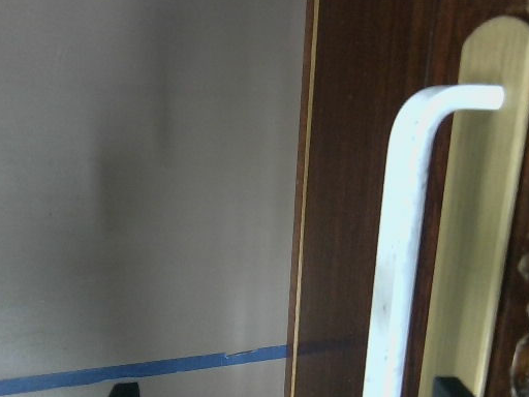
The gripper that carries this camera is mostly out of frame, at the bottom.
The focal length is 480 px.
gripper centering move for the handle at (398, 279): 3.8 centimetres to the right, then 3.8 centimetres up
